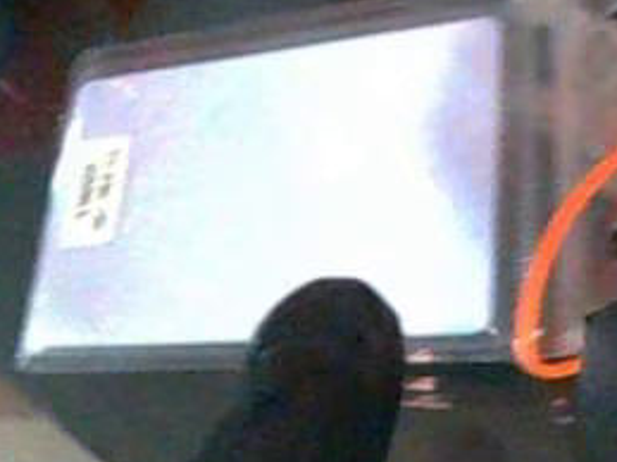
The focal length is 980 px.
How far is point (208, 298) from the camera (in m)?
0.147
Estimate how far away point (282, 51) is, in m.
0.158
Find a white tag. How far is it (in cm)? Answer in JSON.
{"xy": [101, 158], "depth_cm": 16.4}
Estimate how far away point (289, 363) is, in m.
0.083
